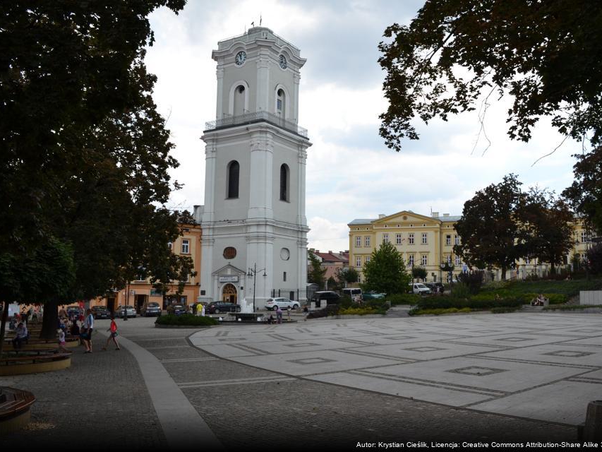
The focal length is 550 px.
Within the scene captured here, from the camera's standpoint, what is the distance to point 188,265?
2534 centimetres

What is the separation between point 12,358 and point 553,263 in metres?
56.0

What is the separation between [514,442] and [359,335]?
1795 centimetres

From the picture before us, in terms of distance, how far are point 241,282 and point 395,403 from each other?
51.9 metres

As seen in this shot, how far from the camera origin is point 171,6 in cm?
945

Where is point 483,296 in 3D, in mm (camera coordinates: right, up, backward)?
(15062, -5847, -44411)

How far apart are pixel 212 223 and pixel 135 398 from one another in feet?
177

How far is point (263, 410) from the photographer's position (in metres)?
8.68

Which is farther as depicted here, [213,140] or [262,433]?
[213,140]

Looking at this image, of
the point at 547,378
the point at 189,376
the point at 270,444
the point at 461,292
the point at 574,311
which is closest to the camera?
the point at 270,444

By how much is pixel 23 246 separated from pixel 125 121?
14005 mm

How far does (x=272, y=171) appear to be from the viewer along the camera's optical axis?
202 ft

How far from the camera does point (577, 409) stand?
785cm

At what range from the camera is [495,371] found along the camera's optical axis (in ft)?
39.3

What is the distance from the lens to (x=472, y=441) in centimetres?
640

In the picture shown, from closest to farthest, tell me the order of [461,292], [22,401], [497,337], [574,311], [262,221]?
[22,401] → [497,337] → [574,311] → [461,292] → [262,221]

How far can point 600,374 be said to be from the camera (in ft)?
36.0

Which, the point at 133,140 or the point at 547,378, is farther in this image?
the point at 133,140

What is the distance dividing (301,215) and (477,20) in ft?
188

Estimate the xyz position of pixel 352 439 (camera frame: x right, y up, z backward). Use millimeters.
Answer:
(633, -2617, -6687)

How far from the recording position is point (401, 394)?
9.68 metres

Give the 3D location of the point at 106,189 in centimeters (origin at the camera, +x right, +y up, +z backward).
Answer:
(-693, 130, -1999)
